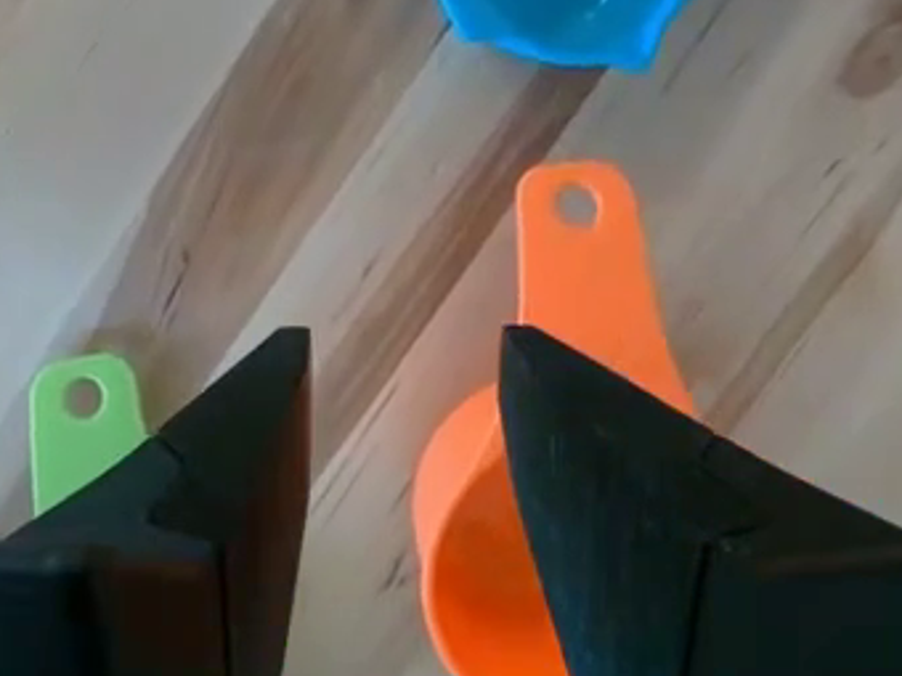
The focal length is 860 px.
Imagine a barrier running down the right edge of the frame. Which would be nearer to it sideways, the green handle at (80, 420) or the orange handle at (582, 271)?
the orange handle
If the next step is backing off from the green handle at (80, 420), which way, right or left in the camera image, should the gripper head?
right
